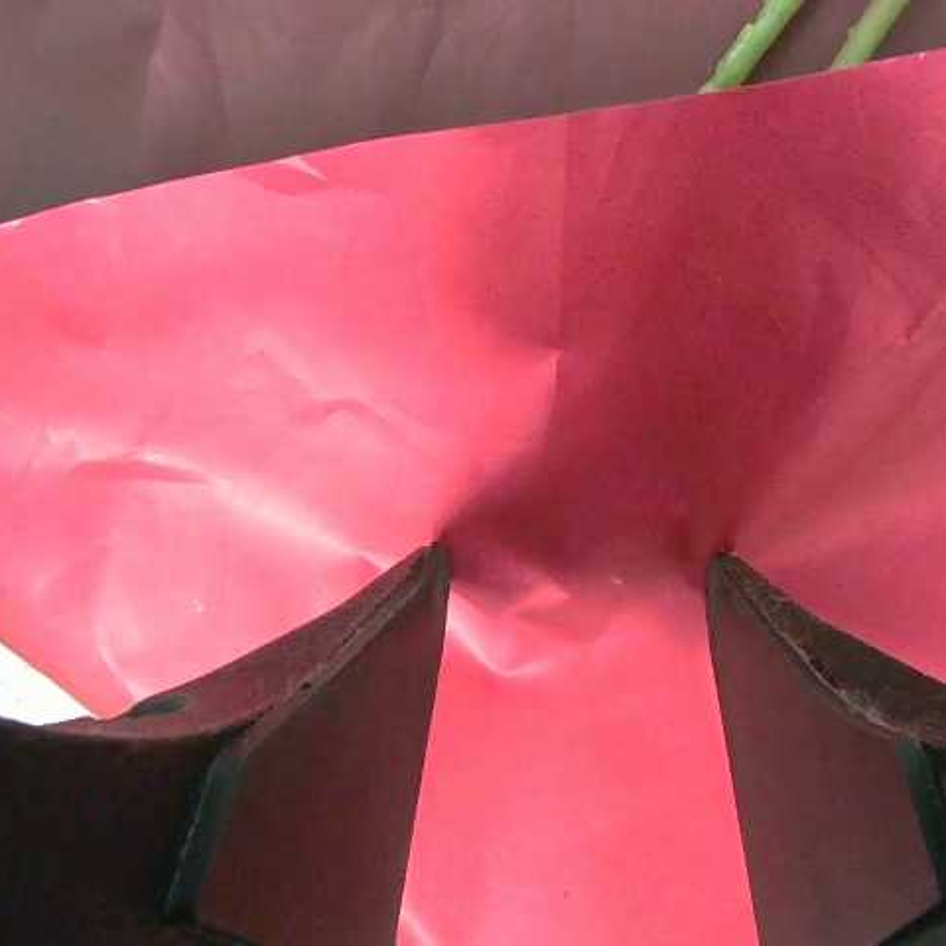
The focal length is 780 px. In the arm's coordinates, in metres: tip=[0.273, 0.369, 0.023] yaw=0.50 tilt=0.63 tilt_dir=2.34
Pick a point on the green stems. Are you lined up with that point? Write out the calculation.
Green stems: pixel (757, 48)
Going straight down, the gripper lands at: (574, 569)
Error right in the image ≈ 0.030 m
Error up in the image ≈ 0.091 m
Image right, in the arm's axes = (cos(yaw), sin(yaw)) = (cos(0.50), sin(0.50)) = (0.878, 0.479)
Image up, in the arm's axes = (-sin(yaw), cos(yaw)) = (-0.479, 0.878)
Move = error right · image right + error up · image up = 0.030 · (0.878, 0.479) + 0.091 · (-0.479, 0.878) = (-0.017, 0.094) m
Target = tip + move = (0.273, 0.369) + (-0.017, 0.094) = (0.256, 0.463) m
Distance to move = √((-0.017)² + 0.094²) = 0.096 m
Lined up (within 0.02 m)? 0.096 ≥ 0.02, so no
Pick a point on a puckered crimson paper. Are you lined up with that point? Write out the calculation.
Puckered crimson paper: pixel (836, 395)
Going straight down, the gripper lands at: (574, 569)
Error right in the image ≈ 0.046 m
Error up in the image ≈ 0.035 m
Image right, in the arm's axes = (cos(yaw), sin(yaw)) = (cos(0.50), sin(0.50)) = (0.878, 0.479)
Image up, in the arm's axes = (-sin(yaw), cos(yaw)) = (-0.479, 0.878)
Move = error right · image right + error up · image up = 0.046 · (0.878, 0.479) + 0.035 · (-0.479, 0.878) = (0.024, 0.053) m
Target = tip + move = (0.273, 0.369) + (0.024, 0.053) = (0.297, 0.422) m
Distance to move = √(0.024² + 0.053²) = 0.058 m
Lined up (within 0.02 m)? 0.058 ≥ 0.02, so no
